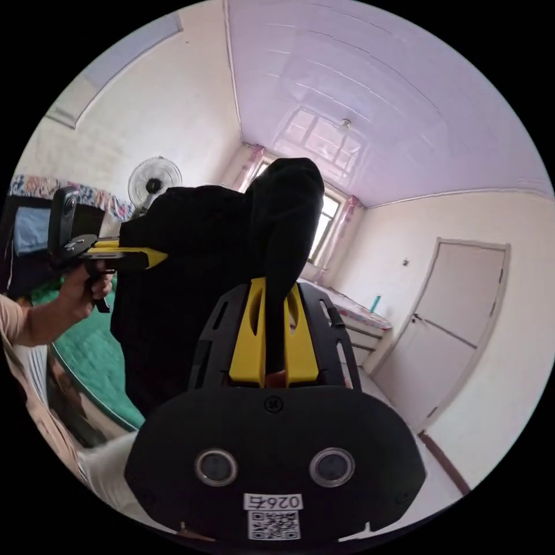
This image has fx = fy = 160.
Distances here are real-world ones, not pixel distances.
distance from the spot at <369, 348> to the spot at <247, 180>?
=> about 4.13 meters
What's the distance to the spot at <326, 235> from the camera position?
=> about 3.95 meters
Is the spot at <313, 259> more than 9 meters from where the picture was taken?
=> nope
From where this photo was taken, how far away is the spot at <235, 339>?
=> about 0.07 meters
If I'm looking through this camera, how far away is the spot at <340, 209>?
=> about 3.77 meters
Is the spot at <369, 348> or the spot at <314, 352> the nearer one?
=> the spot at <314, 352>
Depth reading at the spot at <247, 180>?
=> about 3.23 meters
